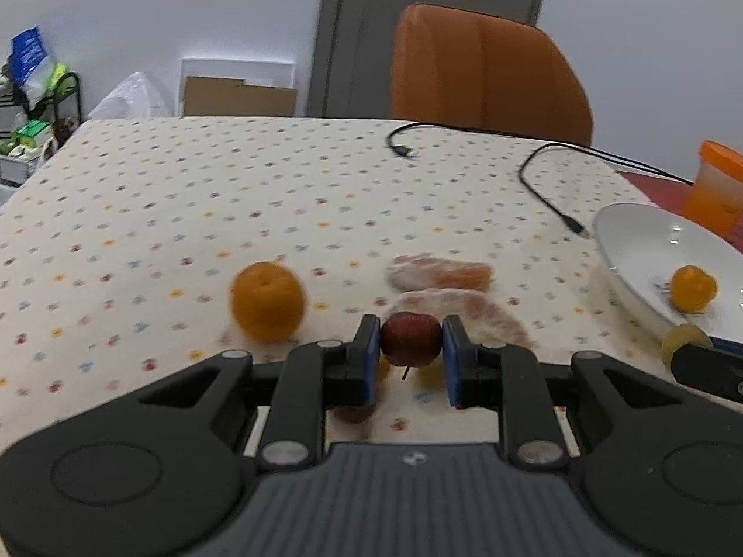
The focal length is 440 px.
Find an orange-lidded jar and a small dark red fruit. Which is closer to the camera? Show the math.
Orange-lidded jar: pixel (728, 179), depth ≈ 42.4 cm
Small dark red fruit: pixel (410, 337), depth ≈ 13.5 cm
Depths: 13.5 < 42.4
Answer: small dark red fruit
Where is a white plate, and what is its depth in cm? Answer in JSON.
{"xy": [643, 242], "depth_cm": 37.0}
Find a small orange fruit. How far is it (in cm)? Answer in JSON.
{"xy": [266, 295], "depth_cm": 20.4}
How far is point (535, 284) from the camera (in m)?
0.309
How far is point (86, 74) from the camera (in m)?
1.318
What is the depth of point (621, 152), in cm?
123.5
